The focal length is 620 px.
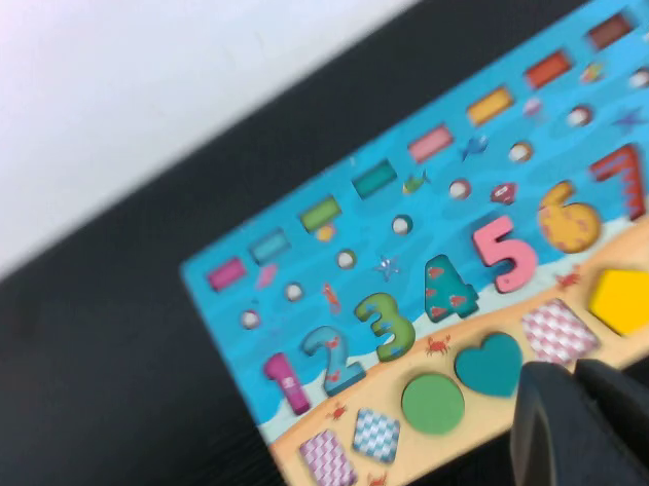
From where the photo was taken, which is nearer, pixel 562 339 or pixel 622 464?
pixel 622 464

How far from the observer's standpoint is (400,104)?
0.42 metres

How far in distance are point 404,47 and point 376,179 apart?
9.5 cm

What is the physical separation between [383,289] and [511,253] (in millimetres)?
80

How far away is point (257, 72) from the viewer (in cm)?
42.6

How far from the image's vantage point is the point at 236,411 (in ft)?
1.36

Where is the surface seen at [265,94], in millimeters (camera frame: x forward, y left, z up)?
(445, 41, 106)

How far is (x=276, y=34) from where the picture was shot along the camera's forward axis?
406 millimetres

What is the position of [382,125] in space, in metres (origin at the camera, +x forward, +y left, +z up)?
(0.422, -0.039, 0.079)

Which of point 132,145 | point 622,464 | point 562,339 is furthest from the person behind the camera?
point 132,145

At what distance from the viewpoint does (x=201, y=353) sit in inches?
16.87

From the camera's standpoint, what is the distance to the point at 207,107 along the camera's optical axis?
43.3 cm

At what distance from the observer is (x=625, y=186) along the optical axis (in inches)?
14.28

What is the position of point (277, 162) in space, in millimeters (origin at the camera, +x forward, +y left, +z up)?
(437, 33, 56)

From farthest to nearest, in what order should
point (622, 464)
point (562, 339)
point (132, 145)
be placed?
1. point (132, 145)
2. point (562, 339)
3. point (622, 464)

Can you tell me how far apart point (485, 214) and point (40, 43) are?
0.27 meters

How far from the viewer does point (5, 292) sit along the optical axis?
0.47 meters

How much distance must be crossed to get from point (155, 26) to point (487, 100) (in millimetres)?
204

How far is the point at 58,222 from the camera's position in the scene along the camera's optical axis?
0.46m

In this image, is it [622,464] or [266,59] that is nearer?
[622,464]

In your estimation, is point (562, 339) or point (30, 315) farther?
point (30, 315)

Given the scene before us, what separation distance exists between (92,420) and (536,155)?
345 mm

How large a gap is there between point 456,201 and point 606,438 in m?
0.31
